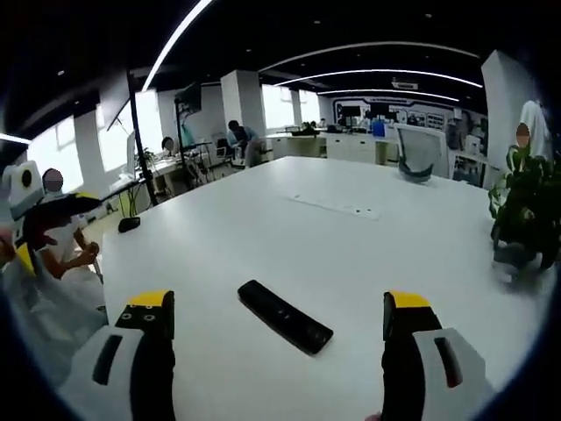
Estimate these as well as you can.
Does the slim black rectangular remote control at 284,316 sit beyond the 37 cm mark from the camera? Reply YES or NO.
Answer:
NO
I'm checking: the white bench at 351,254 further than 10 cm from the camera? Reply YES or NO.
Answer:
YES
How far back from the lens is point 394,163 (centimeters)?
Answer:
About 271.2 cm
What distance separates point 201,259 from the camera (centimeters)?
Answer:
About 34.2 cm
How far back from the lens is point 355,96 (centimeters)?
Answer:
About 476.3 cm
